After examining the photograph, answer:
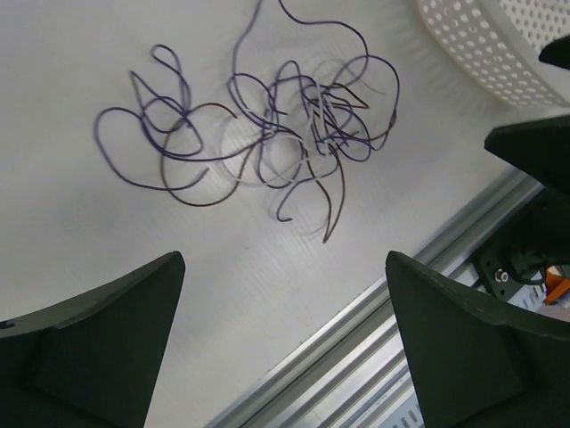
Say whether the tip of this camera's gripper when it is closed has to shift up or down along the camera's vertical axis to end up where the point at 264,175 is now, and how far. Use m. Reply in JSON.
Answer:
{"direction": "up", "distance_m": 0.054}

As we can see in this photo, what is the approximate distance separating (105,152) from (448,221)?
0.32 m

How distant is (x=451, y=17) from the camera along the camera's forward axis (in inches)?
11.14

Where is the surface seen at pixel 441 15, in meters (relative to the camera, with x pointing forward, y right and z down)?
(0.290, 0.129, -0.171)

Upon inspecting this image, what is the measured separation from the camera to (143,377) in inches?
4.30

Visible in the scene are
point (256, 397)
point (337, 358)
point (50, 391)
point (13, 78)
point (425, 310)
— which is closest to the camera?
point (50, 391)

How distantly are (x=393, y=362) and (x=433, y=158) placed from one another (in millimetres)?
208

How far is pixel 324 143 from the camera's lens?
30.5 centimetres

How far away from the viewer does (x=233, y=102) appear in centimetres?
27.7

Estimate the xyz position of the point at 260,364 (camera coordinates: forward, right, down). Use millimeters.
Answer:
(307, -24, 127)

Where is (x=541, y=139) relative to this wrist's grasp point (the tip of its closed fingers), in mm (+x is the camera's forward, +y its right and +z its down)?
(10, 119, -54)

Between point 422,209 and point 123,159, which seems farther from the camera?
point 422,209

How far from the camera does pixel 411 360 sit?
0.396 ft

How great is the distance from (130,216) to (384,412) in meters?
0.31

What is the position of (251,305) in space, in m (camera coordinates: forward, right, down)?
(0.299, -0.031, 0.073)

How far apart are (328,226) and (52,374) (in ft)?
0.85

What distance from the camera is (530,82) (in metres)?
0.29

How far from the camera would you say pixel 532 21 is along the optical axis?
1.184ft

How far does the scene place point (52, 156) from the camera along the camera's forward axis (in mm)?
242

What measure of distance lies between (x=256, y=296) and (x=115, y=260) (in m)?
0.12

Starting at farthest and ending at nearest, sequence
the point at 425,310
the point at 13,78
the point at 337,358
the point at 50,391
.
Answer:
the point at 337,358 > the point at 13,78 > the point at 425,310 > the point at 50,391

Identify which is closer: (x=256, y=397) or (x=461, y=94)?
(x=256, y=397)

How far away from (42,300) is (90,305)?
207 millimetres

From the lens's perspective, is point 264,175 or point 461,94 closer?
point 264,175

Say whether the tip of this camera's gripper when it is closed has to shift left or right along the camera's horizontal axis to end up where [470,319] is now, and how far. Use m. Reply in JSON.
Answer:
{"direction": "right", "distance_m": 0.045}

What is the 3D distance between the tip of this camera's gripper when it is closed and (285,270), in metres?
0.16

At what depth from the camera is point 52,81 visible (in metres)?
0.24
